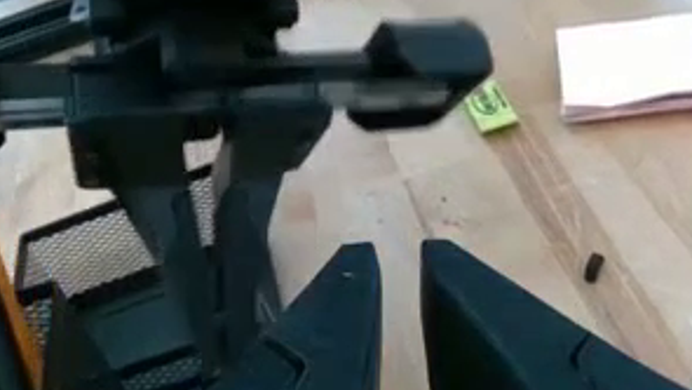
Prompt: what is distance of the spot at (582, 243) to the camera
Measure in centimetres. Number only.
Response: 32.2

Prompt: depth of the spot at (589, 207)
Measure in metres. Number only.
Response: 0.335

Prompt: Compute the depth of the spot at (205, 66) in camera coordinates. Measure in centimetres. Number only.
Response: 20.9

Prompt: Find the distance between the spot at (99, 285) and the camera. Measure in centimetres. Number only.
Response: 37.8

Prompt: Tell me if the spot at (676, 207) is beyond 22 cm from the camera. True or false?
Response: True.

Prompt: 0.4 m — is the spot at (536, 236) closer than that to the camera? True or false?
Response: True.

